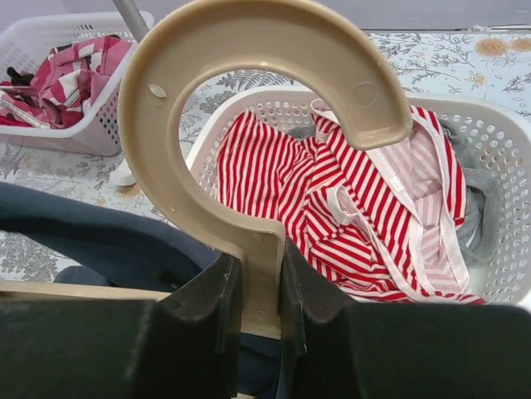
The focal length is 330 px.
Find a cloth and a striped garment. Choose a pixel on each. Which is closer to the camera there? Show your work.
Cloth: at (58, 95), depth ≈ 42.0 cm
Striped garment: at (373, 216), depth ≈ 31.6 cm
Depths: 31.6 < 42.0
Closer to the camera: striped garment
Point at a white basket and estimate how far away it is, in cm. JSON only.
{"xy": [26, 41], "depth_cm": 64.0}
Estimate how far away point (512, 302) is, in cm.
25.3
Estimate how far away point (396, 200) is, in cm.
32.2
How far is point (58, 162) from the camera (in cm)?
56.8
